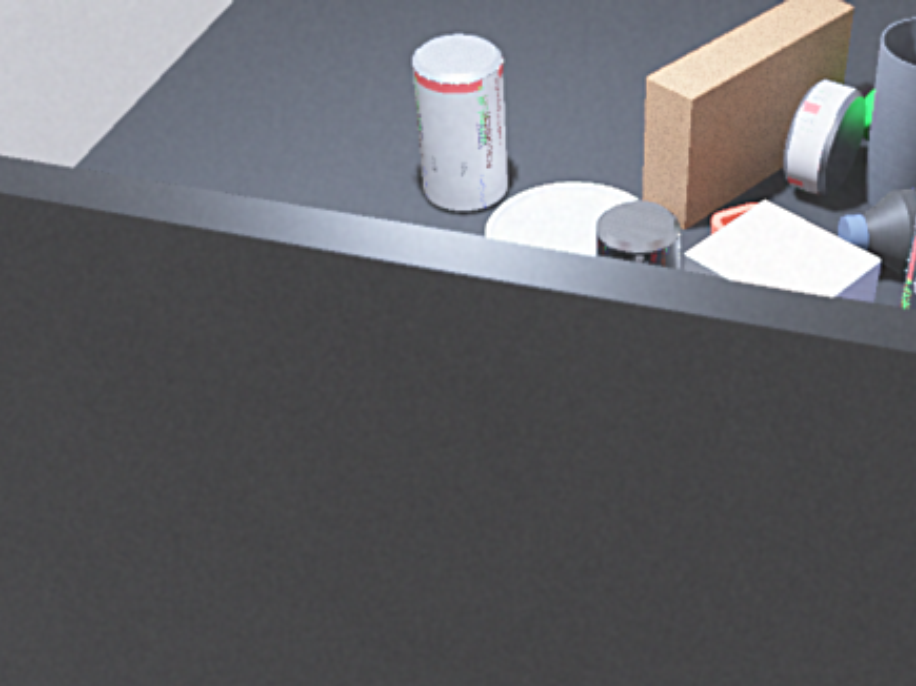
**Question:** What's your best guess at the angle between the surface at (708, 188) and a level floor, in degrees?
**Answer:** 90

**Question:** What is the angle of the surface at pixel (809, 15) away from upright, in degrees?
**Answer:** 89

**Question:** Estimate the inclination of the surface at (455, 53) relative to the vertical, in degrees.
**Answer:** 90

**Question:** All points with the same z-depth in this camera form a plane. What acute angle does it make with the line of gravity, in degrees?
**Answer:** 41

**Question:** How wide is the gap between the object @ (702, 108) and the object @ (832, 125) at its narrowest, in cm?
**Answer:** 0.9

